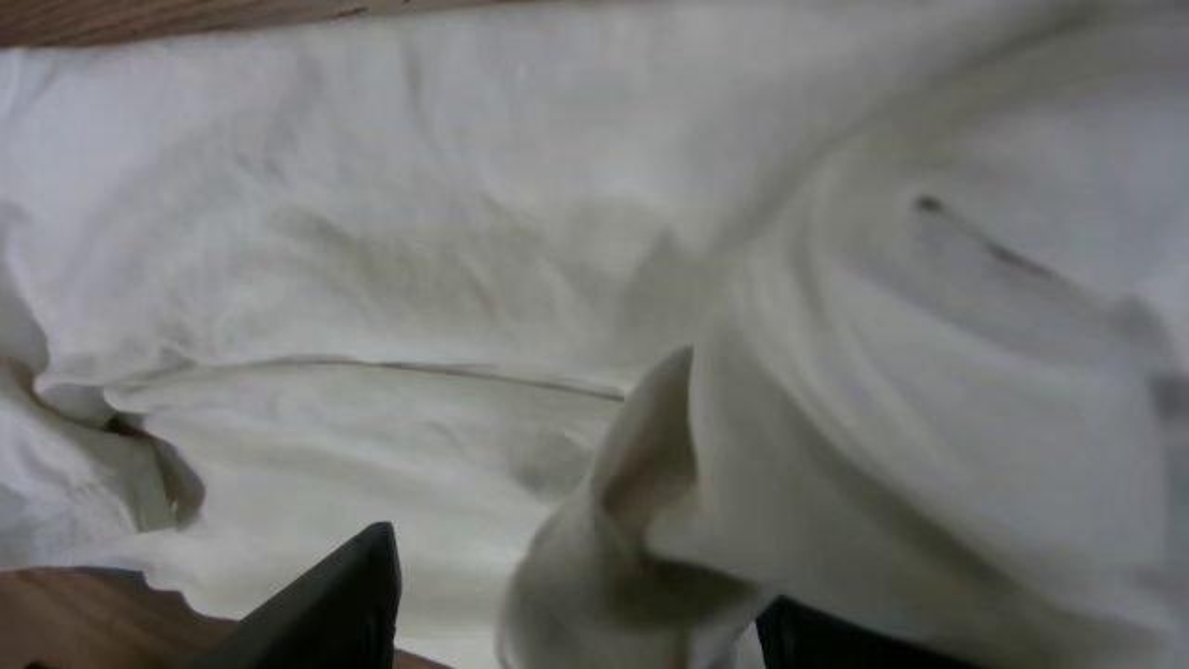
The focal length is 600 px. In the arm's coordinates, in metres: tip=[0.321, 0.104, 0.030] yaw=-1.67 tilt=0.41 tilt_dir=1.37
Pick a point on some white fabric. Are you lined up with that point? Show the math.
White fabric: at (348, 216)
Going straight down, the gripper lands at: (665, 427)
Gap right in the image ≈ -0.082 m
Gap up in the image ≈ 0.039 m
Image right, in the arm's axes = (cos(yaw), sin(yaw)) = (cos(-1.67), sin(-1.67)) = (-0.099, -0.995)
Image up, in the arm's axes = (-sin(yaw), cos(yaw)) = (0.995, -0.099)
Move = gap right × image right + gap up × image up = -0.082 × (-0.099, -0.995) + 0.039 × (0.995, -0.099) = (0.047, 0.078) m
Target = tip + move = (0.321, 0.104) + (0.047, 0.078) = (0.368, 0.182) m
Distance to move = √(0.047² + 0.078²) = 0.091 m
Lined up (within 0.02 m)? 0.091 ≥ 0.02, so no
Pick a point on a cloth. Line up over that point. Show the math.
Cloth: at (989, 248)
Going straight down, the gripper lands at: (665, 427)
Gap right in the image ≈ 0.048 m
Gap up in the image ≈ 0.047 m
Image right, in the arm's axes = (cos(yaw), sin(yaw)) = (cos(-1.67), sin(-1.67)) = (-0.099, -0.995)
Image up, in the arm's axes = (-sin(yaw), cos(yaw)) = (0.995, -0.099)
Move = gap right × image right + gap up × image up = 0.048 × (-0.099, -0.995) + 0.047 × (0.995, -0.099) = (0.042, -0.052) m
Target = tip + move = (0.321, 0.104) + (0.042, -0.052) = (0.363, 0.052) m
Distance to move = √(0.042² + (-0.052)²) = 0.067 m
Lined up before moving (within 0.02 m)? 0.067 ≥ 0.02, so no
